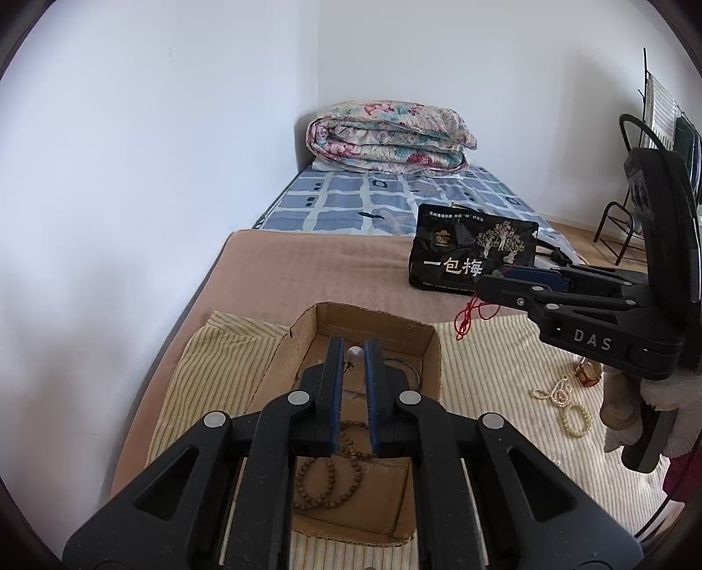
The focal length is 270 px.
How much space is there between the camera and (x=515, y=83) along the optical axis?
1123 millimetres

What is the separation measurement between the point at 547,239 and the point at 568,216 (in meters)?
1.55

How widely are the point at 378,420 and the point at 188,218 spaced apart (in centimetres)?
47.3

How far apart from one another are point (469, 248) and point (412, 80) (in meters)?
1.33

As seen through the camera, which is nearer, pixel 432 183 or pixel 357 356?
pixel 357 356

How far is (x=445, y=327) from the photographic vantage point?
39.7 cm

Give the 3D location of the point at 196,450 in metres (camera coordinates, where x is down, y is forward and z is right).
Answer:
(0.046, 0.052, -0.042)

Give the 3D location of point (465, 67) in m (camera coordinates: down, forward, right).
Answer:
(-1.218, 1.122, 0.658)

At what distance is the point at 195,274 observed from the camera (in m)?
0.45

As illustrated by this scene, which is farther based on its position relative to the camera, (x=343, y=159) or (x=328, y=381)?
(x=343, y=159)

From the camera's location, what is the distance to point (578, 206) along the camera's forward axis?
5.064 ft

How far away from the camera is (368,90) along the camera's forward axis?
127.2 cm

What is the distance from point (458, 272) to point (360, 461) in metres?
0.34

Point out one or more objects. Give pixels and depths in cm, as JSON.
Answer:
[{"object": "box", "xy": [432, 347], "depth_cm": 31.6}, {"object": "cloth", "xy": [496, 351], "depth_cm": 35.9}]

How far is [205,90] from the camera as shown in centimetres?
36.4

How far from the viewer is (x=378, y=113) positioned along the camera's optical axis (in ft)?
3.11

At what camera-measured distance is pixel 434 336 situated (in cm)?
31.8

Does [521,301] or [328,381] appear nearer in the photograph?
[328,381]
